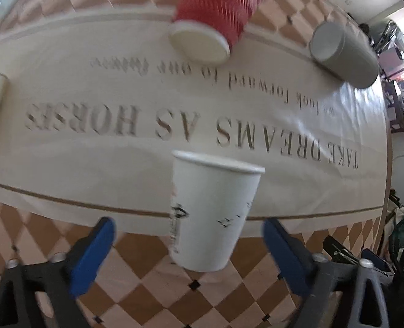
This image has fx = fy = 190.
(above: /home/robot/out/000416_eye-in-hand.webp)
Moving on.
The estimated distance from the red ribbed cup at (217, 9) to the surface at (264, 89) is 108 millimetres.
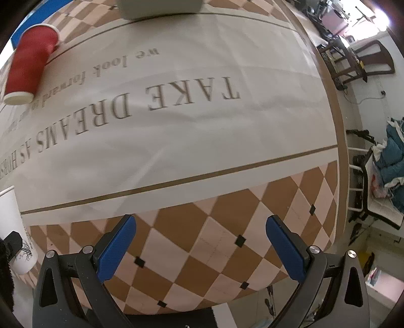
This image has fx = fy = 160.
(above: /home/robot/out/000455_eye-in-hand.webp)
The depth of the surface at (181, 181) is 148 millimetres.
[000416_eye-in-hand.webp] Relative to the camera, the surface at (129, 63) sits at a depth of 167 millimetres.
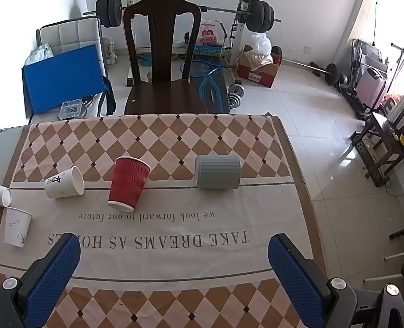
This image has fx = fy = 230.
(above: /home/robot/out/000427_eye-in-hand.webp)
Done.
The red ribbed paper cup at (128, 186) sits 465 millimetres from the camera.
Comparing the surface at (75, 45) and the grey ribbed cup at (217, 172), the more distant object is the surface at (75, 45).
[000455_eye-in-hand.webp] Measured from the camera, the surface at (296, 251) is 65 millimetres away.
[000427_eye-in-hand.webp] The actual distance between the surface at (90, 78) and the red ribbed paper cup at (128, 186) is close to 908 millimetres.
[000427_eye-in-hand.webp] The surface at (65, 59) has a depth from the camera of 952 millimetres.
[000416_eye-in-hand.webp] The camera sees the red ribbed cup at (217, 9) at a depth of 122 millimetres.
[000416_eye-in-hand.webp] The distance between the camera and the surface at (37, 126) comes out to 144 millimetres.
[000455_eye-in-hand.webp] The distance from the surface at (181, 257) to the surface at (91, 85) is 223 millimetres.
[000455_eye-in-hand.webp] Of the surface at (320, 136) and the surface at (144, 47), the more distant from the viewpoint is the surface at (320, 136).
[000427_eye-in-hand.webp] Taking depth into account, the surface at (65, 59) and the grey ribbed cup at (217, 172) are 1059 millimetres apart.
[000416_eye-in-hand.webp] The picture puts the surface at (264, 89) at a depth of 200 millimetres.
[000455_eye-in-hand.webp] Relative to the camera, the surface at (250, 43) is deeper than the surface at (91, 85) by 22 millimetres.
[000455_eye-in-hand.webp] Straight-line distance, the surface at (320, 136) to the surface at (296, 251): 185 millimetres.
